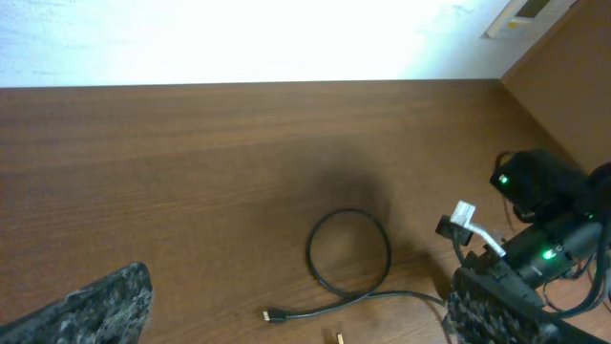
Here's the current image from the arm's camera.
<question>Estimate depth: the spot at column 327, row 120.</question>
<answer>About 60.6 cm</answer>
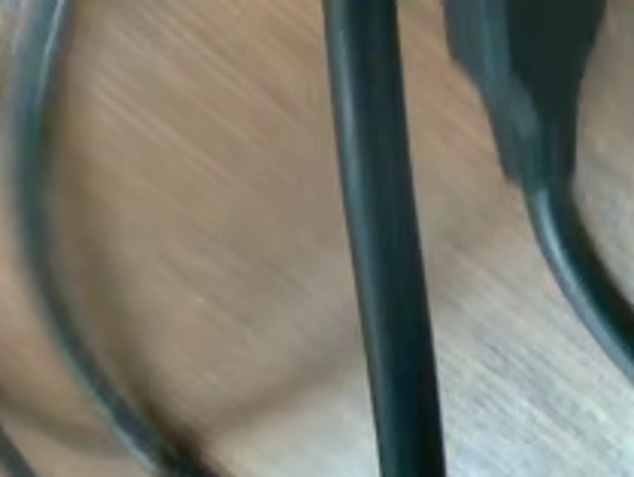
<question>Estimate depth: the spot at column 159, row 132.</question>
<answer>About 16.8 cm</answer>
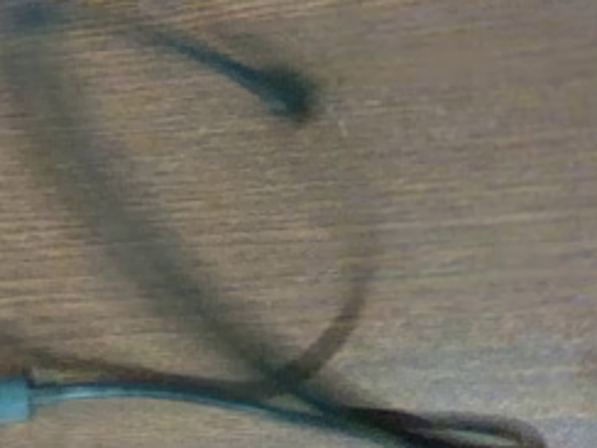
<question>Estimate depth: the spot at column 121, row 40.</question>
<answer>About 27.6 cm</answer>
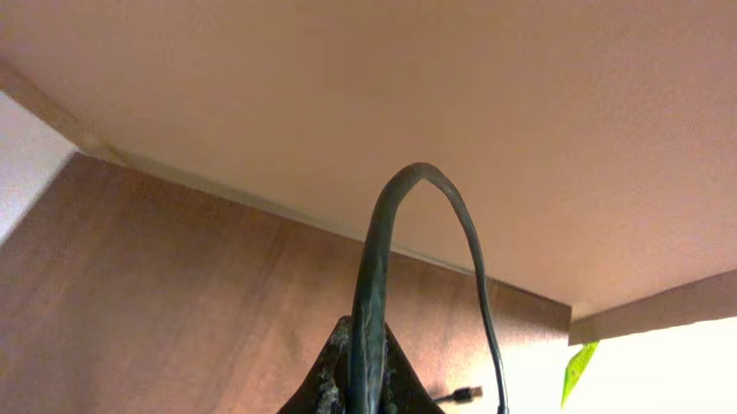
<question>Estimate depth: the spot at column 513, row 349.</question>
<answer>About 46.3 cm</answer>
